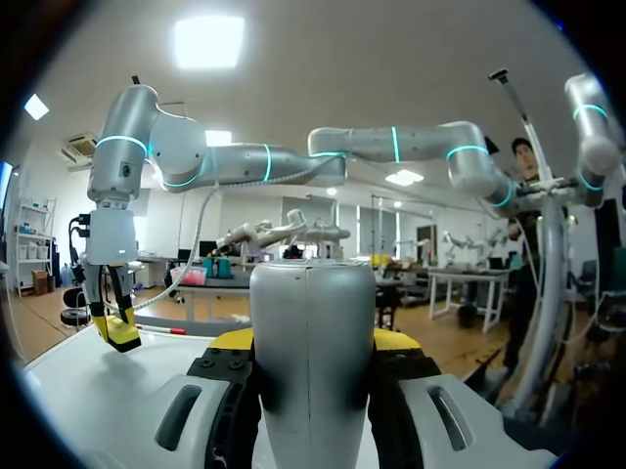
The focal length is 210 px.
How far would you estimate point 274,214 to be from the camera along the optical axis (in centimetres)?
448.3

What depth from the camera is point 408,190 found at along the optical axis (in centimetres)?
426.0

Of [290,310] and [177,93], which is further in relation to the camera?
[177,93]

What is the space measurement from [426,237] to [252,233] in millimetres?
4609

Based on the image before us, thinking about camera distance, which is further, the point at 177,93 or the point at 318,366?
the point at 177,93

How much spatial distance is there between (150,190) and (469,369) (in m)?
6.257

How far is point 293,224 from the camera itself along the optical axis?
4.595 ft

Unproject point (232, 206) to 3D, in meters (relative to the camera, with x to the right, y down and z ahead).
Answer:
(-1.875, -0.769, 4.236)

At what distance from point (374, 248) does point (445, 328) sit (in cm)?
247.1

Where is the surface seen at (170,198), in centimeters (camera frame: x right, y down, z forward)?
(-334.1, -97.5, 377.4)

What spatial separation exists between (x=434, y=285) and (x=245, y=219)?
392.2 centimetres

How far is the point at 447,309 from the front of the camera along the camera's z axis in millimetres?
2948

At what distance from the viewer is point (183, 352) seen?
29.1 cm

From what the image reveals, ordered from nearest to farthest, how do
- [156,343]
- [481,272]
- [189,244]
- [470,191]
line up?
[156,343] → [470,191] → [481,272] → [189,244]

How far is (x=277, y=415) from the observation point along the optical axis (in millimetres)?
68

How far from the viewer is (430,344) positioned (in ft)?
6.026

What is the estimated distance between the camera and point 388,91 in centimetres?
166.4
